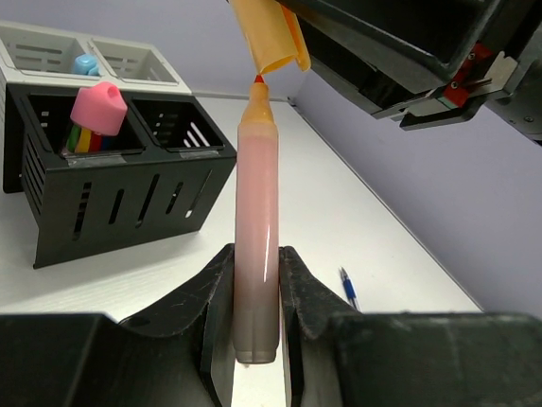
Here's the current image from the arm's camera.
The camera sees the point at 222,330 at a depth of 7 cm.
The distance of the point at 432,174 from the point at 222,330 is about 76 cm.
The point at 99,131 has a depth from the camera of 33 cm.
